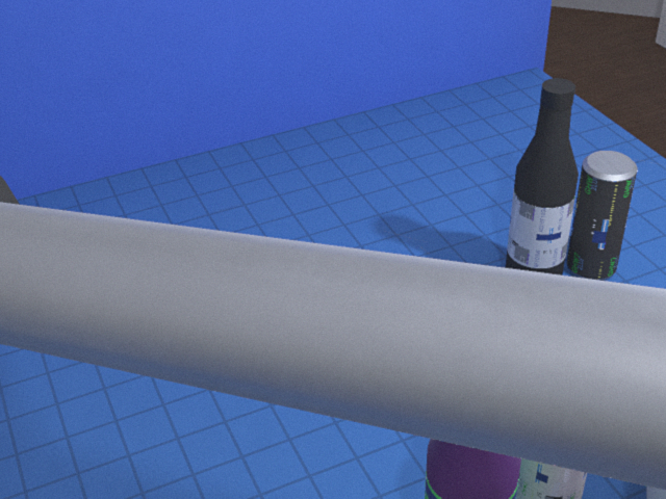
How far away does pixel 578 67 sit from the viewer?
2.793 metres

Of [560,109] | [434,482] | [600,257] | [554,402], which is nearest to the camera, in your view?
[554,402]

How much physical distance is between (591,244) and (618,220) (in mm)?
38

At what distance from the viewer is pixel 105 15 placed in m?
1.064

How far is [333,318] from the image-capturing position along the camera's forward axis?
8.76 inches

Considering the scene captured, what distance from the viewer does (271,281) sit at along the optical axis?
9.20 inches

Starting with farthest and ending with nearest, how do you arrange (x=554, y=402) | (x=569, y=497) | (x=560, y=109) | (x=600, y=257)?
(x=600, y=257) → (x=560, y=109) → (x=569, y=497) → (x=554, y=402)

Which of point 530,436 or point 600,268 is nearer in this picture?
point 530,436

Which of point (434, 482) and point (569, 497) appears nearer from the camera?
point (434, 482)

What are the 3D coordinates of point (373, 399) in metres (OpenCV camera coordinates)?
(0.009, 0.035, 0.221)

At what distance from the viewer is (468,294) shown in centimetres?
21.4

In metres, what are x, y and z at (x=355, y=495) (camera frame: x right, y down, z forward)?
(0.019, 0.206, 0.785)

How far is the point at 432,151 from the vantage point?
1207 millimetres

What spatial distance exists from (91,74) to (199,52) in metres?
0.132

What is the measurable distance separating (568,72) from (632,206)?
1769 mm

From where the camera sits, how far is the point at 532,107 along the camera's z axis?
128.8 cm

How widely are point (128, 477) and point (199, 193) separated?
1.409ft

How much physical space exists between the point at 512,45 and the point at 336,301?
118.3 cm

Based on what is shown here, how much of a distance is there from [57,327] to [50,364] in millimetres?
692

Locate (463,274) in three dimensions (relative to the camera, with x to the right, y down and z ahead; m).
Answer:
(0.031, 0.006, 0.221)

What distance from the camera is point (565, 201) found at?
90.5 centimetres

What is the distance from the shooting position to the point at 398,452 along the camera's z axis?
2.690 ft

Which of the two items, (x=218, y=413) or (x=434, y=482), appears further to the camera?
(x=218, y=413)
